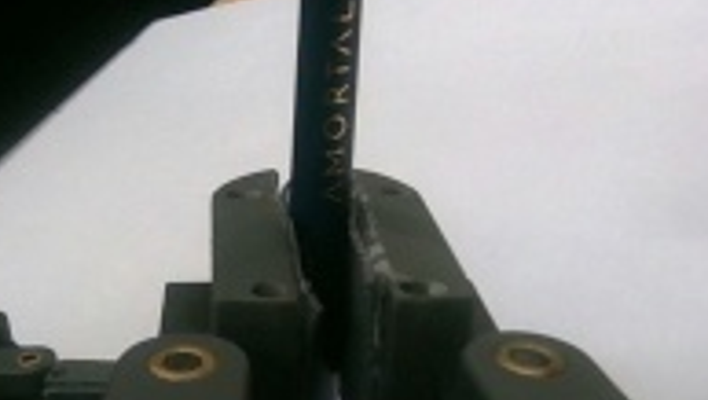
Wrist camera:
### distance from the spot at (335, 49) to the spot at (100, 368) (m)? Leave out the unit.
0.076

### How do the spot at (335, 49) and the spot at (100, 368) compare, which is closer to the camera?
spot at (335, 49)

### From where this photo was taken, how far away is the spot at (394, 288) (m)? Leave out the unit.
0.082

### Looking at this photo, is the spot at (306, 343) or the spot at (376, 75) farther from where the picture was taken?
spot at (376, 75)

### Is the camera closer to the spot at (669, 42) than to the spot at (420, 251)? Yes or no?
no

